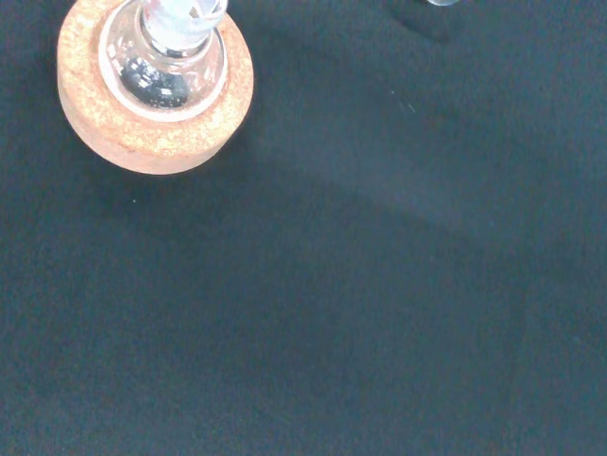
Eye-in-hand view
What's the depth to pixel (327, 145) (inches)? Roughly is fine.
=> approx. 12 inches
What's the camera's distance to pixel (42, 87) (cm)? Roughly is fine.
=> approx. 25 centimetres
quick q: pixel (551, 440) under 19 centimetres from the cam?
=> no
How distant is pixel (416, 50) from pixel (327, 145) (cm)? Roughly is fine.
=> approx. 8 centimetres
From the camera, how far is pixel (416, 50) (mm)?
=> approx. 333 millimetres
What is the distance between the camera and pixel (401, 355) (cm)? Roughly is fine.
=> approx. 30 centimetres
